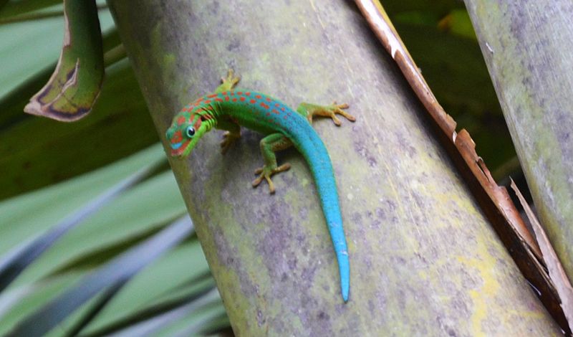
How far does the gecko at (275, 138) lie from the point of view of this shot?
Answer: 14.9 in
